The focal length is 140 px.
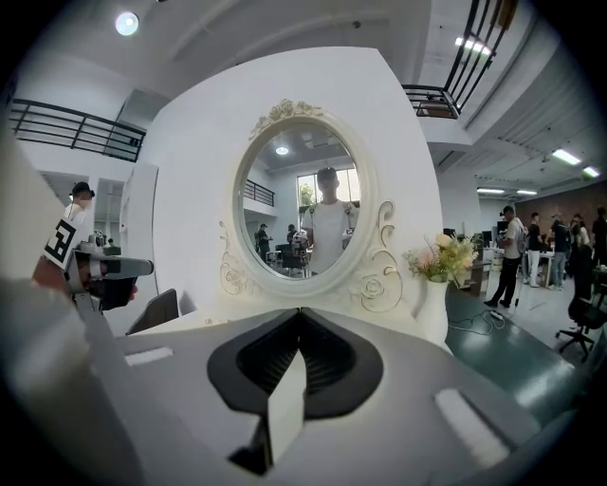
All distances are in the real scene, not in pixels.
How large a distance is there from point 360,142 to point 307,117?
8.16 inches

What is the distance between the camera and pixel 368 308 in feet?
1.186

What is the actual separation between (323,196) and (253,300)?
17.85 inches

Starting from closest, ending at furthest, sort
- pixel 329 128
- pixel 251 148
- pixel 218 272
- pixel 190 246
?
pixel 329 128, pixel 251 148, pixel 218 272, pixel 190 246

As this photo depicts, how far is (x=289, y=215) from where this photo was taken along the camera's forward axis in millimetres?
506

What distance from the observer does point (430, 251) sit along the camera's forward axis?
0.951 feet

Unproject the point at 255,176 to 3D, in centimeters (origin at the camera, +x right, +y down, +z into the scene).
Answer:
(-18.5, -25.5, 54.2)

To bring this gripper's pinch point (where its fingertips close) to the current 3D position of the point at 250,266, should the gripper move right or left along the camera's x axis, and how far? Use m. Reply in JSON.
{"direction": "left", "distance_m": 0.174}

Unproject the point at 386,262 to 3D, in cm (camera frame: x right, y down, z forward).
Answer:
(22.9, 6.3, 34.9)

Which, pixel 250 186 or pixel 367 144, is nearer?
pixel 367 144

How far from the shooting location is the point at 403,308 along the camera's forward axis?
331mm

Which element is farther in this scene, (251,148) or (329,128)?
(251,148)

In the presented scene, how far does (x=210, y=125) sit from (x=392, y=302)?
44.60 inches

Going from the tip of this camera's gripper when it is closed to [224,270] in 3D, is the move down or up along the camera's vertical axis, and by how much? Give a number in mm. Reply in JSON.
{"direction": "down", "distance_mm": 76}

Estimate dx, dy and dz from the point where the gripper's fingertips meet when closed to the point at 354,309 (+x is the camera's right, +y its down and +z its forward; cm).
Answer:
(16.2, 15.4, 27.2)

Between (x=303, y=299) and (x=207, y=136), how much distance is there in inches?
36.37

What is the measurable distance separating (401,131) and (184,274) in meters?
1.215

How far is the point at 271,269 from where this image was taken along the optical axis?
0.514m

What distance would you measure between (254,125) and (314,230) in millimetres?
495

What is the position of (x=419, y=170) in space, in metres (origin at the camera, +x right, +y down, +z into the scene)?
(0.350, -0.202, 0.328)

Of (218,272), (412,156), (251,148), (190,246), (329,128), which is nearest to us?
(412,156)

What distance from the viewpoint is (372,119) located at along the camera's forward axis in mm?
356

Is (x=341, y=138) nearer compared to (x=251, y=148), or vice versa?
(x=341, y=138)

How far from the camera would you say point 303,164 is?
1.557 feet

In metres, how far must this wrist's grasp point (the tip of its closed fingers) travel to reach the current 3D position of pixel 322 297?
0.337

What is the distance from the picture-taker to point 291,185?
502 millimetres

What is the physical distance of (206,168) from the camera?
23.18 inches
